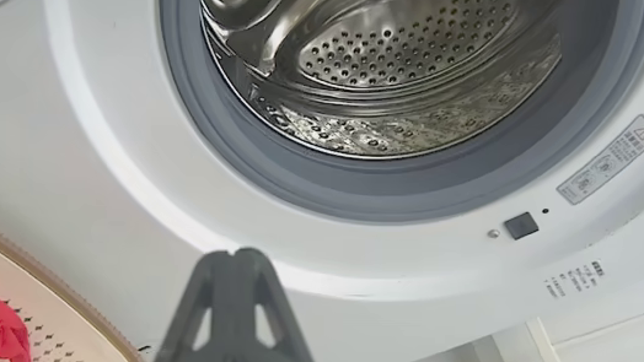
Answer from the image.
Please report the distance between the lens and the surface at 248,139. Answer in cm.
49.3 cm
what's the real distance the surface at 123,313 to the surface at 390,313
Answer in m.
0.265 m
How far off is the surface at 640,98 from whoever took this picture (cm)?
46.0 cm
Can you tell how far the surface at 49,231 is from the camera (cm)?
52.9 cm
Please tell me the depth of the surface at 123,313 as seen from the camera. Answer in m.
0.589 m
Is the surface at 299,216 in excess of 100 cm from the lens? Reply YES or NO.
NO
